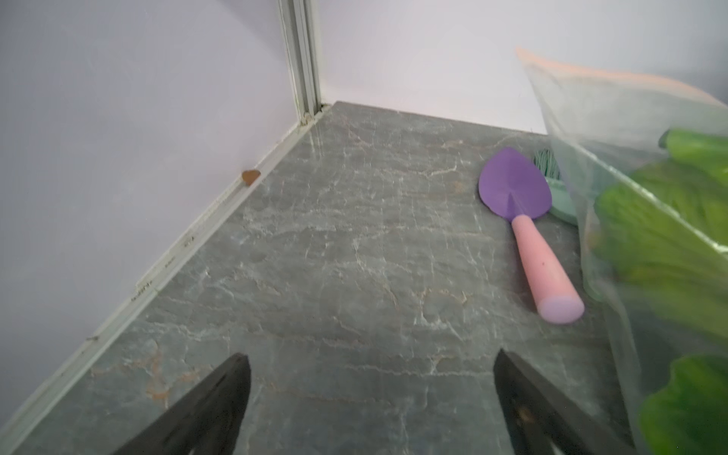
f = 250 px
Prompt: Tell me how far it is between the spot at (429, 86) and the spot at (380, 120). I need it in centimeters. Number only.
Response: 9.4

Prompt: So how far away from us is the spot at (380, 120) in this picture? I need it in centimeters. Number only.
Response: 39.8

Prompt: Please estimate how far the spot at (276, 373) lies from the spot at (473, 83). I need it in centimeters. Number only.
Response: 42.3

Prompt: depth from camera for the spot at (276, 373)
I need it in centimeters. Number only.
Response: 16.9

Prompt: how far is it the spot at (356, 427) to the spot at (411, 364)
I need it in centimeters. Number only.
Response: 4.9

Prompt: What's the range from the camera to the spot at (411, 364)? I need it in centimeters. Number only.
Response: 17.3

